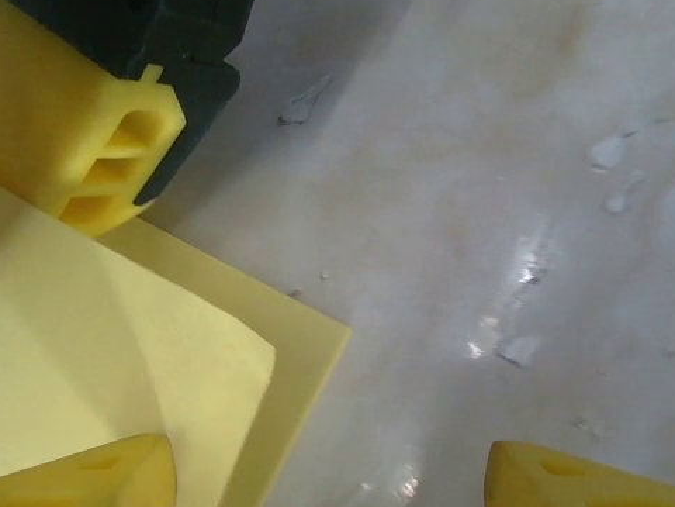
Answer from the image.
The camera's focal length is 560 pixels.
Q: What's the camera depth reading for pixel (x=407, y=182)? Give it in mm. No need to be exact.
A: 130 mm
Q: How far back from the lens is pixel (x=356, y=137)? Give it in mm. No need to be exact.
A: 136 mm
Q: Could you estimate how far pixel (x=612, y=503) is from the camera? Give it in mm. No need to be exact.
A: 71 mm
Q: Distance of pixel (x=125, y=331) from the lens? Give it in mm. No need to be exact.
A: 99 mm
